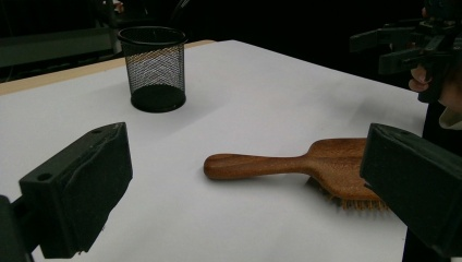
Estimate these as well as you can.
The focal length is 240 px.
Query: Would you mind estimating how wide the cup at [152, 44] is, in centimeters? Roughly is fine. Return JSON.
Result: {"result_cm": 7}
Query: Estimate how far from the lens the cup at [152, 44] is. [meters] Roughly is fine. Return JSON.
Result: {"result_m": 0.29}
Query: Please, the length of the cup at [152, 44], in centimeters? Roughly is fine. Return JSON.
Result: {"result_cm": 12}
